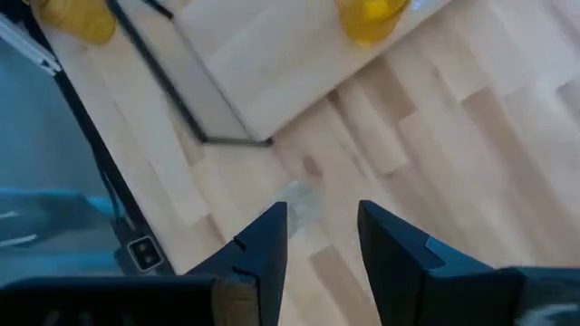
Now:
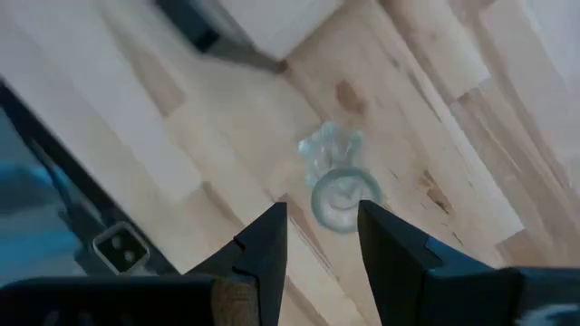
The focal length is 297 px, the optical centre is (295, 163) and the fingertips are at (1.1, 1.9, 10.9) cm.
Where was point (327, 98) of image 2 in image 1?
[297, 165]
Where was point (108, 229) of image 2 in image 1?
[138, 239]
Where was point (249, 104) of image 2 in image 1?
[242, 166]
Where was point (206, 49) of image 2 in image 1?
[206, 141]
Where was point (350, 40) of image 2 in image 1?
[314, 130]
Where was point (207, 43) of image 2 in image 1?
[204, 139]
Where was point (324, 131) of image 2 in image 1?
[293, 186]
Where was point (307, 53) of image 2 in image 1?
[286, 135]
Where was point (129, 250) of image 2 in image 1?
[149, 255]
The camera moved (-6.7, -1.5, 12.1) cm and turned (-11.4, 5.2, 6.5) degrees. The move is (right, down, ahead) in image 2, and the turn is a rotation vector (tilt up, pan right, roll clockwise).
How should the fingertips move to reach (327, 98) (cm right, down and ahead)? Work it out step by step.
Match in image 1: (297, 165)
Lens distortion: small
Corrected for the turn = (297, 165) rotated by (11.4, -5.2, -6.5) degrees = (267, 106)
Disparity in x = 267 − 327 = -60 px
Pixels from centre = 267 − 295 = -28 px
Depth = (focal length × move right − pixels from centre × move ahead) ÷ disparity = (297 × (-6.7) − (-28) × 12.1) ÷ (-60) = (-1989.9 − (-338.8)) ÷ (-60) = -1651.1 ÷ (-60) = 27.5 cm
Right of the camera = (x − centre x) × depth ÷ focal length = (327 − 295) × 27.5 ÷ 297 = 3.0 cm
Down from the camera = (y − centre y) × depth ÷ focal length = (98 − 163) × 27.5 ÷ 297 = -6.0 cm
From the fingertips = (right, down, depth) − fingertips = (3.0, -6.0, 27.5) − (1.1, 1.9, 10.9) = (1.9, -7.9, 16.6) cm
Would closing now pinch that exact spot? no
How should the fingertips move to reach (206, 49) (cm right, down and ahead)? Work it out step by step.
Match in image 1: (206, 141)
Lens distortion: small
Corrected for the turn = (206, 141) rotated by (11.4, -5.2, -6.5) degrees = (167, 91)
Disparity in y = 91 − 49 = 42 px
Pixels from centre = 91 − 163 = -72 px
Depth = (focal length × move down − pixels from centre × move ahead) ÷ disparity = (297 × (-1.5) − (-72) × 12.1) ÷ 42 = (-445.5 − (-871.2)) ÷ 42 = 425.7 ÷ 42 = 10.1 cm
Right of the camera = (x − centre x) × depth ÷ focal length = (206 − 295) × 10.1 ÷ 297 = -3.0 cm
Down from the camera = (y − centre y) × depth ÷ focal length = (49 − 163) × 10.1 ÷ 297 = -3.9 cm
From the fingertips = (right, down, depth) − fingertips = (-3.0, -3.9, 10.1) − (1.1, 1.9, 10.9) = (-4.1, -5.8, -0.8) cm
Would closing now pinch that exact spot? no
